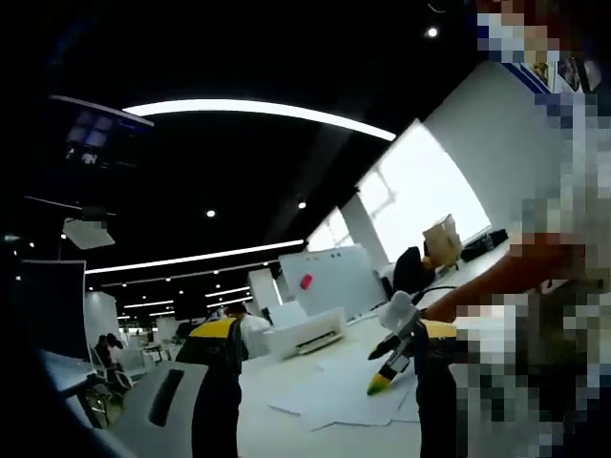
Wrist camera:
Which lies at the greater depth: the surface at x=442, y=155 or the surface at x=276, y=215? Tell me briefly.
The surface at x=276, y=215, I'd say.
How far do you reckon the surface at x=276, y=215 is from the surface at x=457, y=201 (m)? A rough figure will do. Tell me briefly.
Estimated: 3.1 m.
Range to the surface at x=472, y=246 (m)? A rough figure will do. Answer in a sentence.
It's roughly 1.4 m from the lens.
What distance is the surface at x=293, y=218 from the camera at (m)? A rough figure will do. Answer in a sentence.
The camera is 4.1 m from the surface at x=293, y=218.
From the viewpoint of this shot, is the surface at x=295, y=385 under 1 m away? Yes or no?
yes
